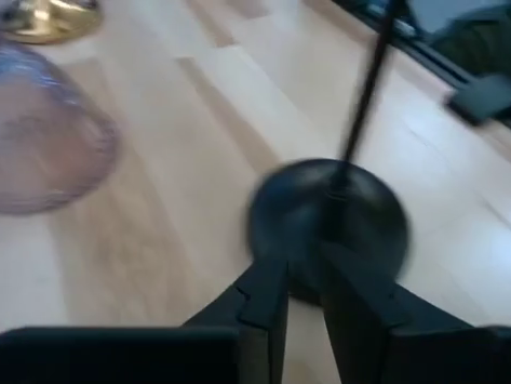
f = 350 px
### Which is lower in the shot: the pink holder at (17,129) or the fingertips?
the fingertips

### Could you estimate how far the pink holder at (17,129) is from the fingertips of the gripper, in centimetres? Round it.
13 centimetres

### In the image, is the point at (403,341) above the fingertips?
no

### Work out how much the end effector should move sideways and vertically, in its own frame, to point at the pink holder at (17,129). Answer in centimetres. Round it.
left 12 centimetres, up 3 centimetres

